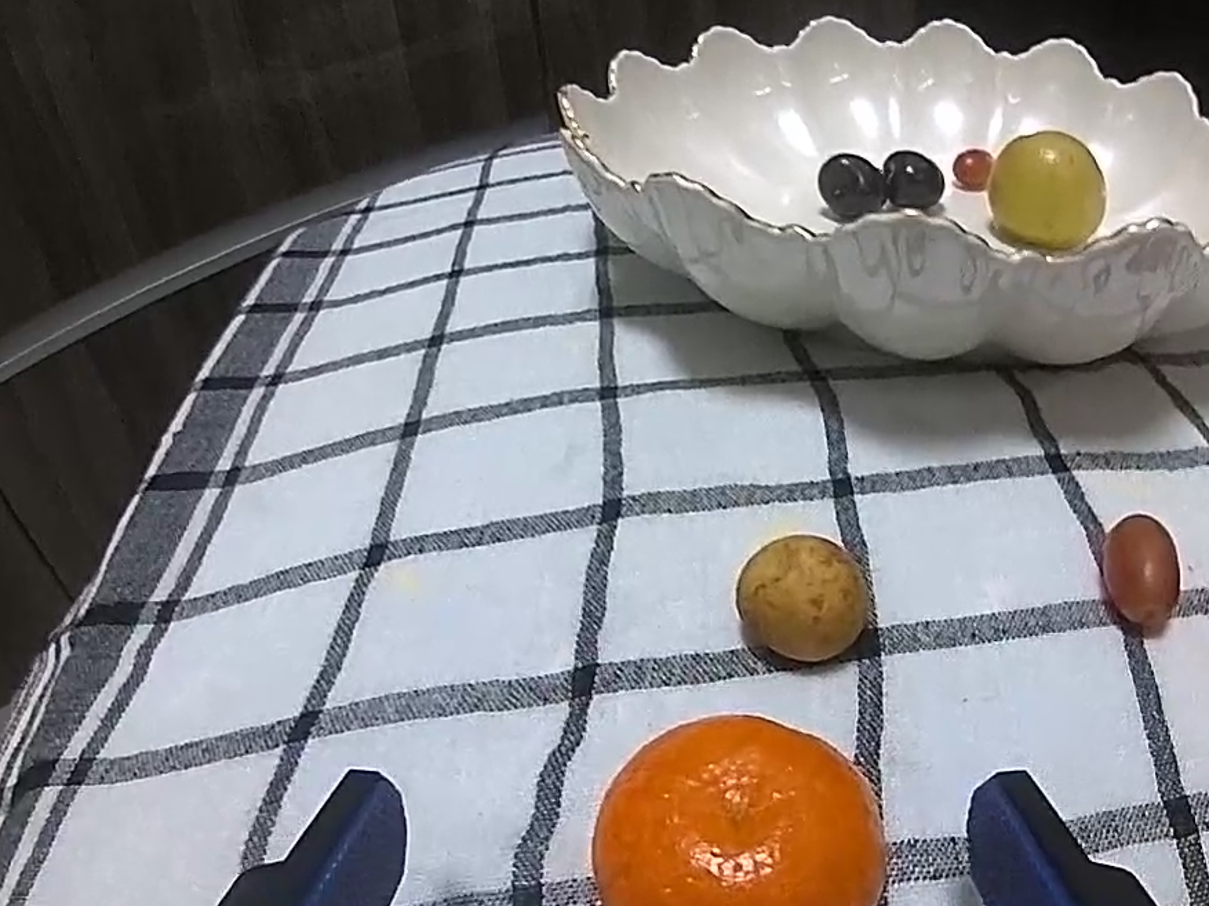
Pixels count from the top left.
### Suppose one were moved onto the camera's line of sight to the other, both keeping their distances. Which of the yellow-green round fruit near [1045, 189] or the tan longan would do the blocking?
the tan longan

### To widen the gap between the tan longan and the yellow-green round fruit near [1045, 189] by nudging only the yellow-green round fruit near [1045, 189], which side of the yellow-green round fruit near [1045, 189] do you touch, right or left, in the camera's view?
left

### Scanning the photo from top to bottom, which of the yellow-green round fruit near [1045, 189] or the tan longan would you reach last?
the tan longan

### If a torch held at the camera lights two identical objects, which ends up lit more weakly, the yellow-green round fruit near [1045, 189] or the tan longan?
the yellow-green round fruit

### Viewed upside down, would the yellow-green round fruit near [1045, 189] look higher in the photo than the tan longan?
no

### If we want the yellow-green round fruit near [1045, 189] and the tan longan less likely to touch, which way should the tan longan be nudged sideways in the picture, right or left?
left

